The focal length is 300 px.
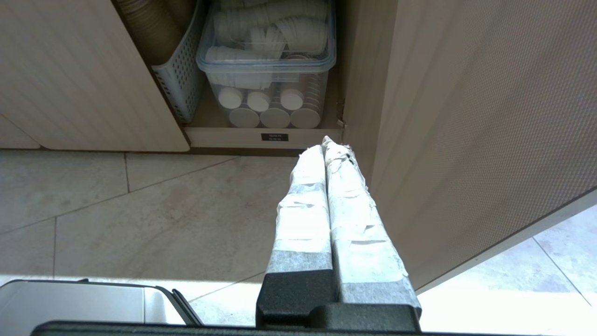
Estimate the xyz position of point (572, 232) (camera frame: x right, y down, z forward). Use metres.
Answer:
(0.715, 0.168, 0.778)

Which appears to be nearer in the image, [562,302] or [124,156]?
[562,302]

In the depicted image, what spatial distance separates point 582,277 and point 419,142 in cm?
74.6

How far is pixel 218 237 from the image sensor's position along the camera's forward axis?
0.768 metres

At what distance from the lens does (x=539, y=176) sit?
0.158 metres

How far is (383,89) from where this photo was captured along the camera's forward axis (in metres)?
0.406

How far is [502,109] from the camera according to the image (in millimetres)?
182

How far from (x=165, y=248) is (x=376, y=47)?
0.667 metres

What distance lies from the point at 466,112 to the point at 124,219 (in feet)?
2.774

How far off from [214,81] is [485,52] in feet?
2.039

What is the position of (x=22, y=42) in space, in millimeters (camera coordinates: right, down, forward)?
(-518, -235, 555)

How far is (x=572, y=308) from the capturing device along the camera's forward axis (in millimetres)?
675

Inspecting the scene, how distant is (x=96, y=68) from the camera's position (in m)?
0.603

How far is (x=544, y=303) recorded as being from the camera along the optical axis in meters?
0.685

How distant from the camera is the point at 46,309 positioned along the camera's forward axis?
442mm

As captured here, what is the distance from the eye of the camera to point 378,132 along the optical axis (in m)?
0.442

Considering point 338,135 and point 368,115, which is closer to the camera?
point 368,115

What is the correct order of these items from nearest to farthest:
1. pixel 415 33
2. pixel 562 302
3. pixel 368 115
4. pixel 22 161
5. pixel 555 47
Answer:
pixel 555 47 < pixel 415 33 < pixel 368 115 < pixel 562 302 < pixel 22 161

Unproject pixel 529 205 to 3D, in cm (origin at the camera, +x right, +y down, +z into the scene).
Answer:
(12.8, 2.1, 16.6)

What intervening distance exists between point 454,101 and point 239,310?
2.065 feet

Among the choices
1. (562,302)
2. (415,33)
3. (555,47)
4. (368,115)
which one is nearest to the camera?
(555,47)

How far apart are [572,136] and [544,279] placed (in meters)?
0.790

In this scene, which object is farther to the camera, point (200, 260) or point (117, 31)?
point (200, 260)
